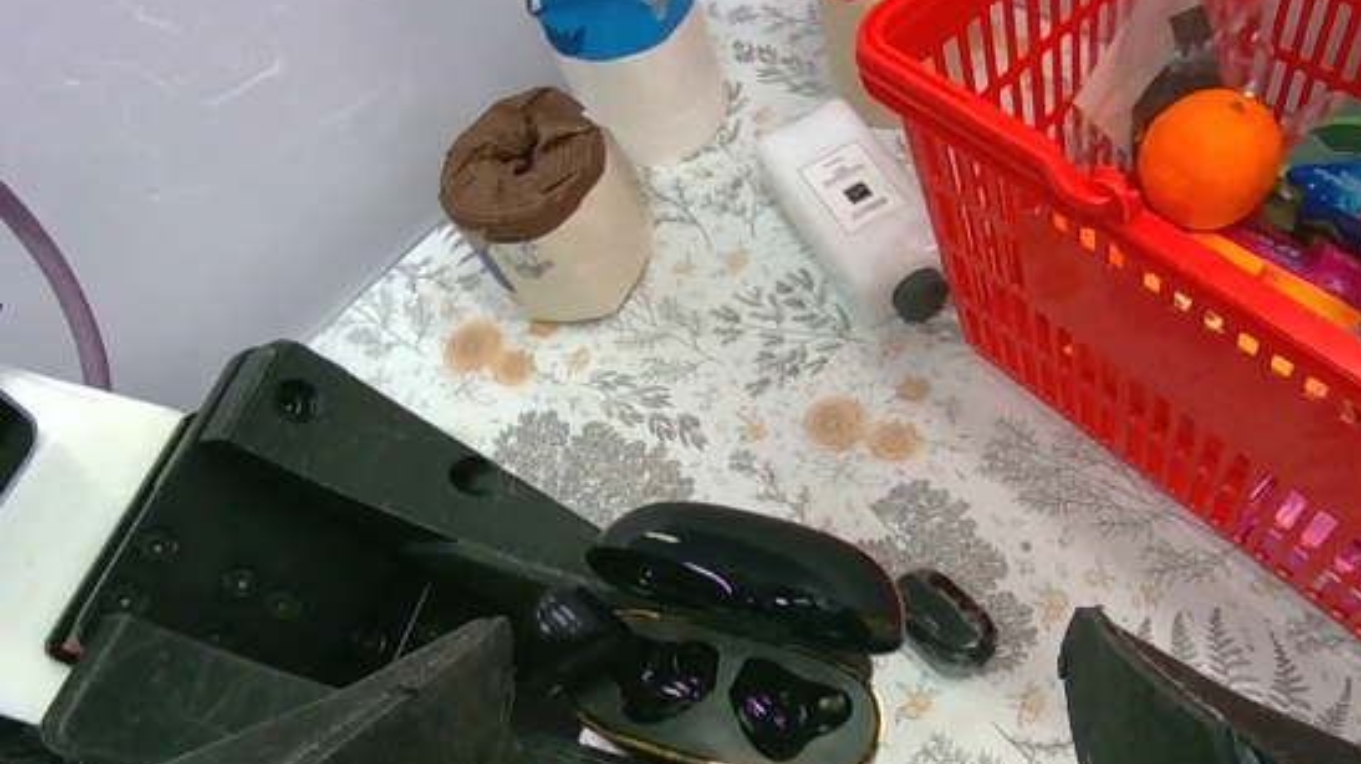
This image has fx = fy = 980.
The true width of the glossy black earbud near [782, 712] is 1.6 cm.
